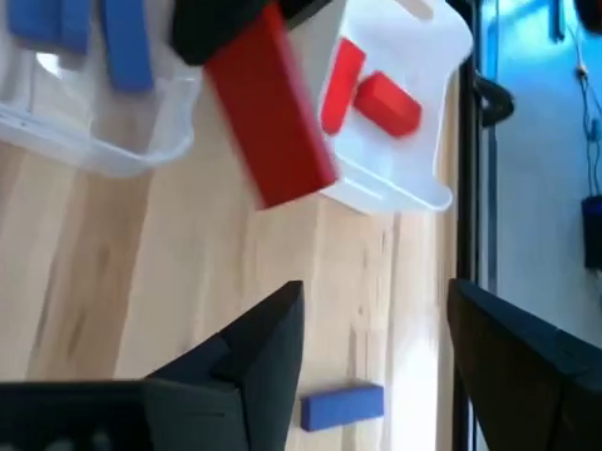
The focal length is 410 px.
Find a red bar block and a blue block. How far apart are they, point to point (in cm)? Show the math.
Red bar block: at (386, 104), depth ≈ 37.5 cm
Blue block: at (348, 406), depth ≈ 32.9 cm
Offset in the image plane ≈ 26.1 cm
Depth offset = 37.5 − 32.9 = 4.6 cm
Distance = √(offset in the image plane² + depth offset²) = √(26.1² + 4.6²) = 26.5 cm
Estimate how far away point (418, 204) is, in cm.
31.8
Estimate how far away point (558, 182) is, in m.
2.528
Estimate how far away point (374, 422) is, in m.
0.361
